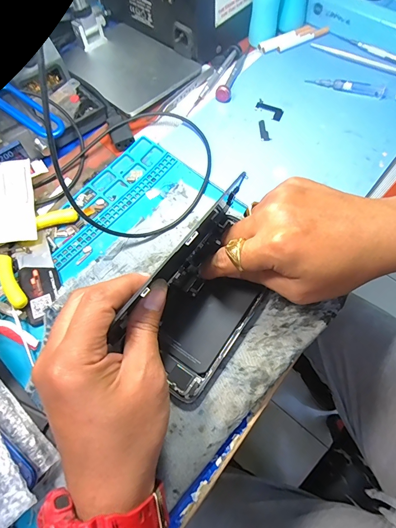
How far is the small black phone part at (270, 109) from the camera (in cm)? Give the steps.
Edges: (256, 104), (282, 116)
True size ≈ 3.4 cm
Apparent size = √((282 − 256)² + (116 − 104)²) = 29 px
Focal length ≈ 330 px
Depth = focal length × true size ÷ apparent size = 330 × 3.4 ÷ 29 = 38.7 cm
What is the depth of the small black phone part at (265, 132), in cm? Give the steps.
Edges: (259, 120), (267, 141)
True size ≈ 2.5 cm
Apparent size = √((267 − 259)² + (141 − 120)²) = 22 px
Depth = focal length × true size ÷ apparent size = 330 × 2.5 ÷ 22 = 37.5 cm
